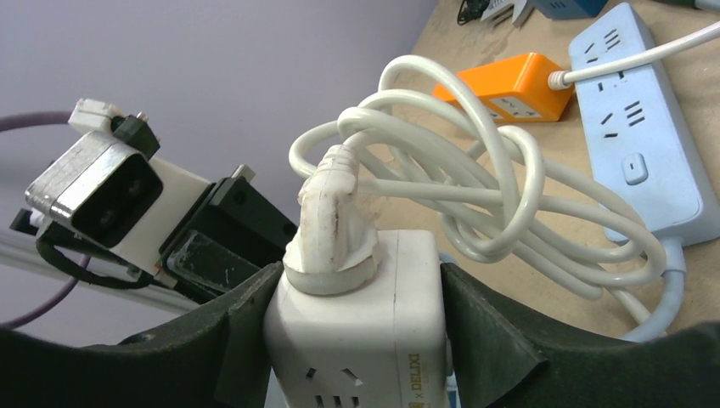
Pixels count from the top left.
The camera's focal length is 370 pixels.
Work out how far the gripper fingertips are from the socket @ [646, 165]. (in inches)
6.2
